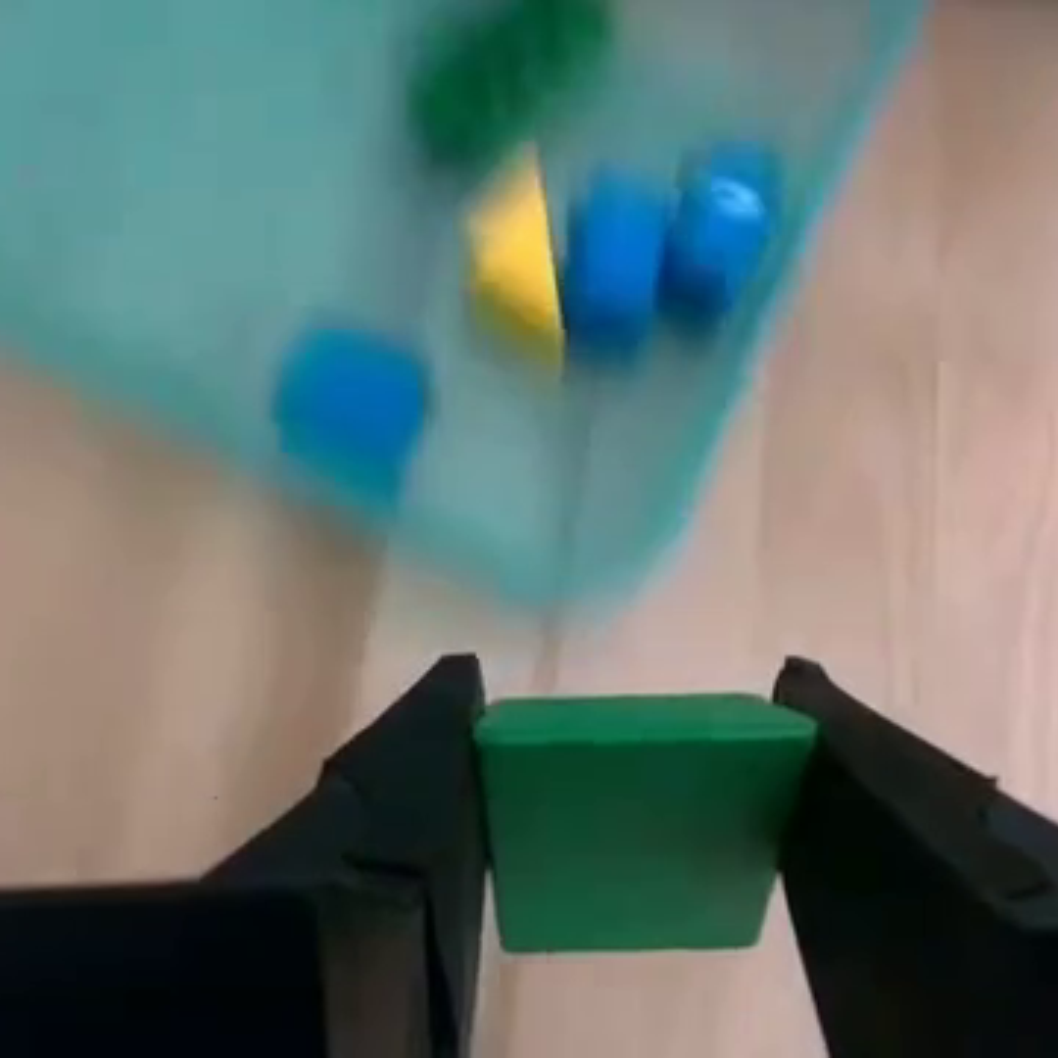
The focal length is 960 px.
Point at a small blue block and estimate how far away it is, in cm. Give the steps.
Position in the image: (354, 386)
Edges: (283, 378), (420, 431)
Size in pixels = sqrt((420 - 283)**2 + (431 - 378)**2) = 147 px
Real size ~ 3.5 cm
Distance = focal length * real size / size in pixels = 960 * 3.5 / 147 = 22.9 cm
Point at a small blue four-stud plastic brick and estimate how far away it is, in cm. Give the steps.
Position in the image: (727, 207)
Edges: (698, 321), (742, 144)
Size in pixels = sqrt((742 - 698)**2 + (321 - 144)**2) = 182 px
Real size ~ 4.7 cm
Distance = focal length * real size / size in pixels = 960 * 4.7 / 182 = 24.8 cm
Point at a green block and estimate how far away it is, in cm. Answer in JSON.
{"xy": [636, 783], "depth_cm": 8.5}
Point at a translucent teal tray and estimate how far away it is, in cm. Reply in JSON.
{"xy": [119, 174], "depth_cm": 24.2}
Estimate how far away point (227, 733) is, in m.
0.215
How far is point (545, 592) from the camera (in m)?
0.228
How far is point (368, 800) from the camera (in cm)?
7.1
